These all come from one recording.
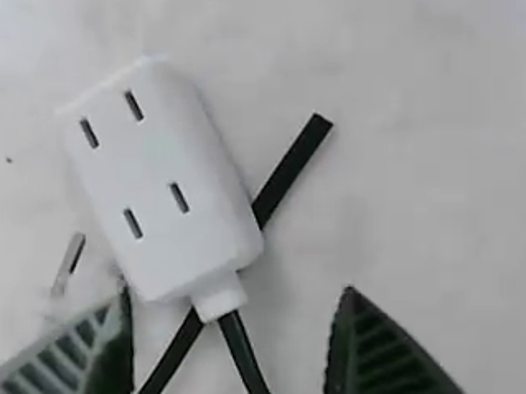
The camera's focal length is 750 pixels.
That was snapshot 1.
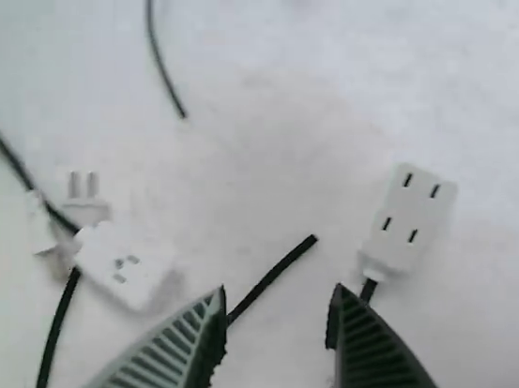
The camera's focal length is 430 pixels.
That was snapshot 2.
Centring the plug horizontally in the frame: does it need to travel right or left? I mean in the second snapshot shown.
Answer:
left
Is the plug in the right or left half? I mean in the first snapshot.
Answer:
left
